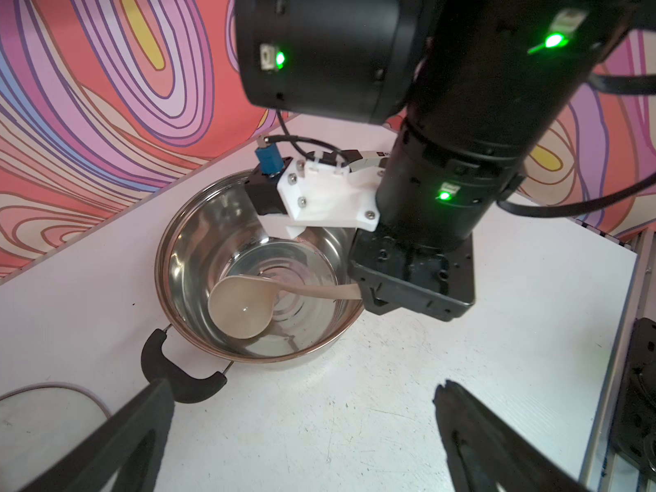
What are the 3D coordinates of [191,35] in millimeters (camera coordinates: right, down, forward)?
(-243, -349, 461)

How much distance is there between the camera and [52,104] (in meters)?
0.362

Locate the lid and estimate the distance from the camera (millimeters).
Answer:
[17,425], 293 millimeters

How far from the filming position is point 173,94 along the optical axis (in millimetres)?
484

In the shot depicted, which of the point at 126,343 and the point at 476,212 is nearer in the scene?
the point at 476,212

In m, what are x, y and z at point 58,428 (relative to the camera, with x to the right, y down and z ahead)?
(-0.315, 0.199, 0.297)

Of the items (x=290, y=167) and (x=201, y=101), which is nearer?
(x=290, y=167)

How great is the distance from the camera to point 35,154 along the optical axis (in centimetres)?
37.3

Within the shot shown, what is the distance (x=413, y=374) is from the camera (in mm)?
370

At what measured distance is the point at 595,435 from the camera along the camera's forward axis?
13.80 inches

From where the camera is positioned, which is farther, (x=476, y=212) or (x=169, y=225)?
(x=169, y=225)

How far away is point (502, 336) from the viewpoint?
410mm

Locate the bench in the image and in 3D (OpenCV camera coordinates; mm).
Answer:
(335, 425), at (7, 197, 328)

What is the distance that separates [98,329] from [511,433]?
0.475m

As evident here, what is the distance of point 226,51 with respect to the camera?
0.524 metres

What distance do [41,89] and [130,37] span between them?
14.5 cm

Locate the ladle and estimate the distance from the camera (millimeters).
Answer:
[241,308], 338 millimeters

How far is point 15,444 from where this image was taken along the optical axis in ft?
0.932

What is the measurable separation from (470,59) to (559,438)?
42.4 centimetres

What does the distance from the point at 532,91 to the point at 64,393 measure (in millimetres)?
503

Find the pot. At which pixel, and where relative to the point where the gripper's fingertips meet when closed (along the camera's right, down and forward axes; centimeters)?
(182, 263), offset (-17.7, -2.8, 23.9)
